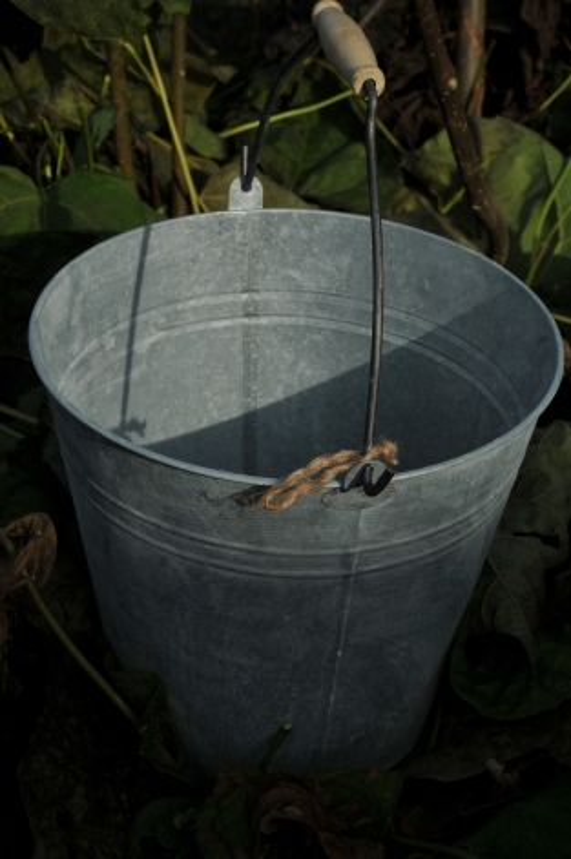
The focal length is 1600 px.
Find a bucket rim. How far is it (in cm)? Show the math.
Location: (265, 478)
Endpoints: (31, 351), (560, 354)
Size in the image = sqrt((560 - 31)^2 + (354 - 351)^2) = 529 px
Physical size: about 26.3 cm
Depth = focal length * physical size / size in the image = 1600 * 26.3 / 529 = 79.5 cm
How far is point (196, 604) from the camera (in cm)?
85.8
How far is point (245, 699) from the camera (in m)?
0.906
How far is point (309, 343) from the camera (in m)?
1.058
